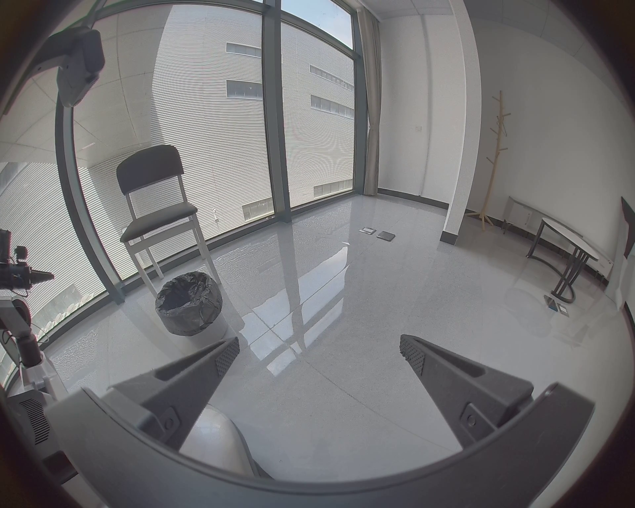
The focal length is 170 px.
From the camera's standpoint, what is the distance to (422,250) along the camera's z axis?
3.743 ft

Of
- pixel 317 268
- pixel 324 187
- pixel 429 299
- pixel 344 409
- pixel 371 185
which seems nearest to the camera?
pixel 344 409

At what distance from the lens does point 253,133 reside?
118.9 centimetres

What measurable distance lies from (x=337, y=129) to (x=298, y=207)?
1160 mm

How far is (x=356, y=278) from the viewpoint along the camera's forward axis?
0.916 meters

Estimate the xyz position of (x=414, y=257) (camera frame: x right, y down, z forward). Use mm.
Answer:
(668, 21, 1072)

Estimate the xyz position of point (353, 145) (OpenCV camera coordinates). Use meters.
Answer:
(0.521, -1.576, 2.190)

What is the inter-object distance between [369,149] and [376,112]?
0.521 m

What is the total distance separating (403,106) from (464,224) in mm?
1775

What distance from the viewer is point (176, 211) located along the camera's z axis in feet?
2.115

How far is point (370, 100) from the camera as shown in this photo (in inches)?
68.77

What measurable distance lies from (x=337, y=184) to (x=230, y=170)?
4.764 ft

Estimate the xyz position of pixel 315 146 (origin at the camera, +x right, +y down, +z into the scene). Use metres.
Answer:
(-0.014, -1.199, 1.714)

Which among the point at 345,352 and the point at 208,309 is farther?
the point at 345,352

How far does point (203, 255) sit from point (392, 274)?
125.6 cm

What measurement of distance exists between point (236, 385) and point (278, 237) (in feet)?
3.462

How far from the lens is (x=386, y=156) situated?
2259mm

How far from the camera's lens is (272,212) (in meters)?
1.624

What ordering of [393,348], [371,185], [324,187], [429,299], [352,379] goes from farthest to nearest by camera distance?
[371,185] > [324,187] > [429,299] > [393,348] > [352,379]

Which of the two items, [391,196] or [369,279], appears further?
[391,196]

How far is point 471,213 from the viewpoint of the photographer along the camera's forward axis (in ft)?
5.838

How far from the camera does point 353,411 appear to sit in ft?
1.300

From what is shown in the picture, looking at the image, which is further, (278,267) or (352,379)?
(278,267)
